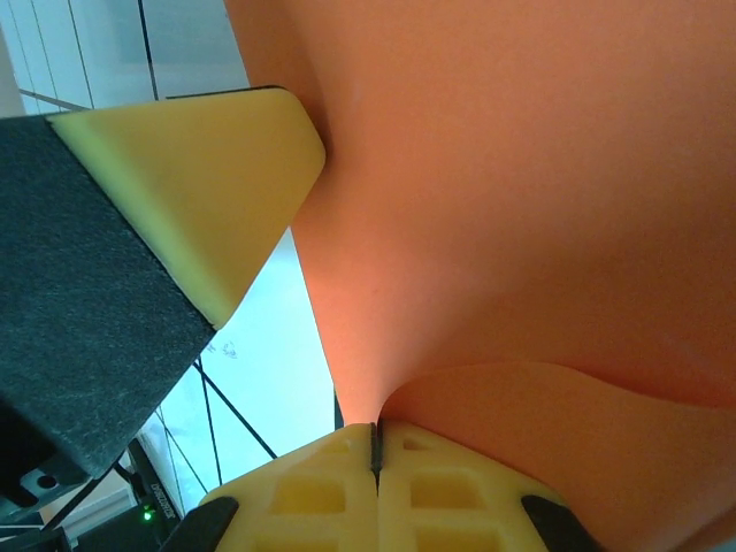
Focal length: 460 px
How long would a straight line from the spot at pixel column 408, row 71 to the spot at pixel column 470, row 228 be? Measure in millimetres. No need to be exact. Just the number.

25

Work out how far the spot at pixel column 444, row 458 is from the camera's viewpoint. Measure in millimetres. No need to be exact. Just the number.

74

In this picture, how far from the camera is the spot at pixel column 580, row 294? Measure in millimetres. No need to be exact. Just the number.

57

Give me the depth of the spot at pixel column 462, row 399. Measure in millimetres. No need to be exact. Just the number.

76

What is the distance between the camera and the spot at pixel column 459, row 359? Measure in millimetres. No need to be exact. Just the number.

75

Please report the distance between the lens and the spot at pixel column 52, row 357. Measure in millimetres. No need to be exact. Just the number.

63

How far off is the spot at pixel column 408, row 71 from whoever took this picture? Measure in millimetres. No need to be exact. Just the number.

67

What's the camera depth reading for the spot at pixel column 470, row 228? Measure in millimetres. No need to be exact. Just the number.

67

